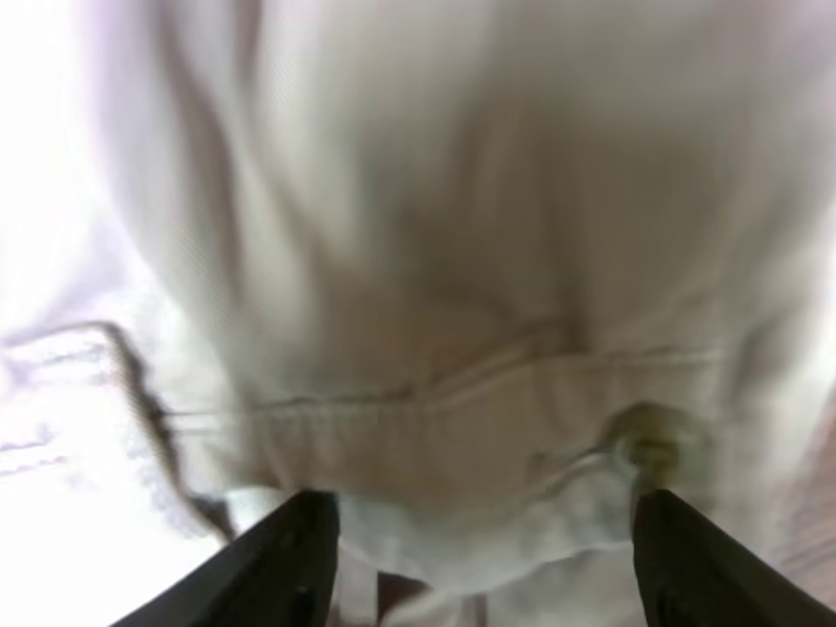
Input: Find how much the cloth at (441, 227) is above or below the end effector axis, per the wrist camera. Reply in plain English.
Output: 4.0 centimeters up in the wrist view.
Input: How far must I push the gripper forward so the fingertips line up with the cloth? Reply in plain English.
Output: 3.6 centimeters more.
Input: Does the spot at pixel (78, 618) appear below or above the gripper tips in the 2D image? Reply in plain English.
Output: The spot at pixel (78, 618) appears below the gripper tips in the 2D image.
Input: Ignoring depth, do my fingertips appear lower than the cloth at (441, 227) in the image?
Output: Yes.
